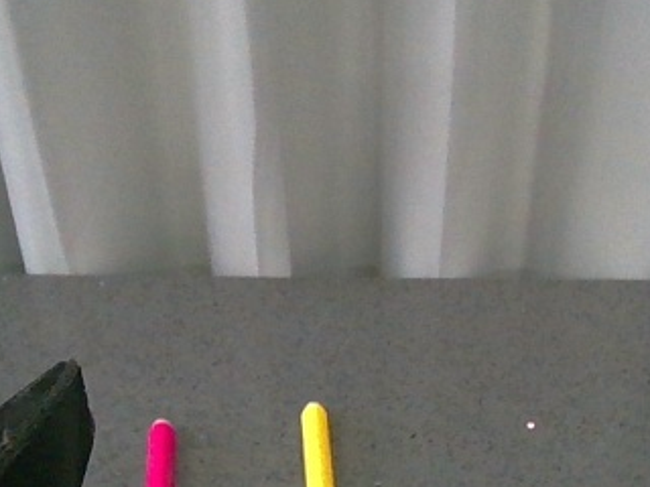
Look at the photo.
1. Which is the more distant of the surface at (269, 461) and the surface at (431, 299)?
The surface at (431, 299).
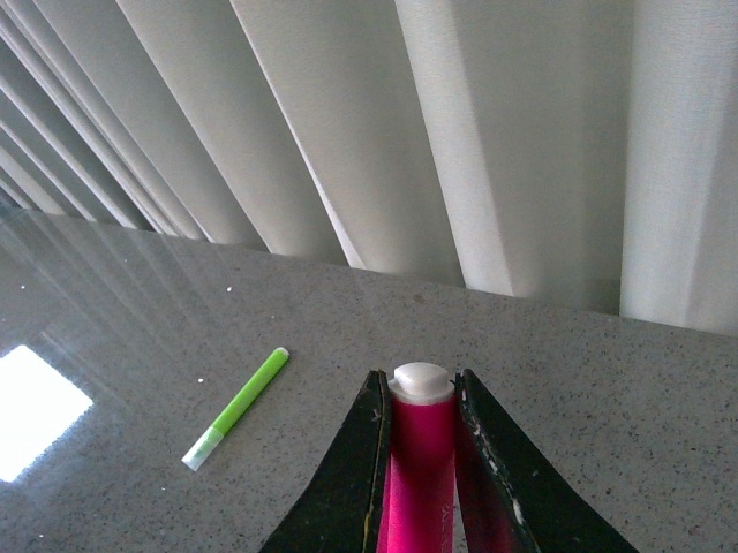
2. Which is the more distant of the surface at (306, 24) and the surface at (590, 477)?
The surface at (306, 24).
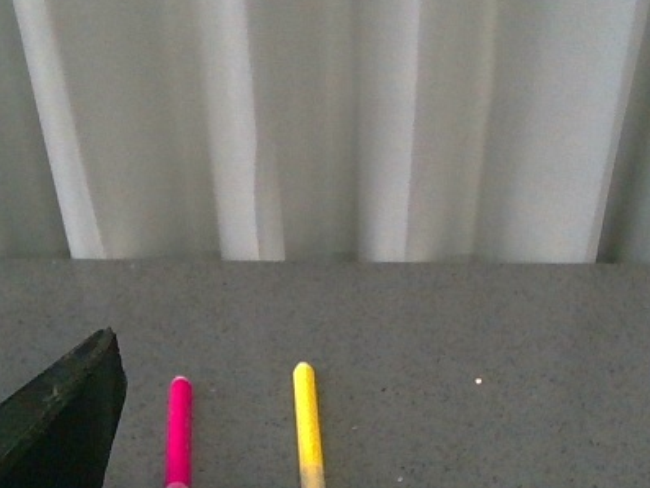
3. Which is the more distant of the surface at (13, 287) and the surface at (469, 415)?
The surface at (13, 287).
